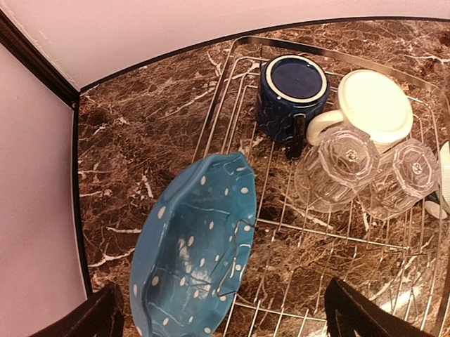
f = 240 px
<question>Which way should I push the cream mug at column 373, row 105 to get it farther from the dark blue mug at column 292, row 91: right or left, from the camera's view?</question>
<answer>Right</answer>
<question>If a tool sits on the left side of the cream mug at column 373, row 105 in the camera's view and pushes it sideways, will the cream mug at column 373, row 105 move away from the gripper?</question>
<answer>Yes</answer>
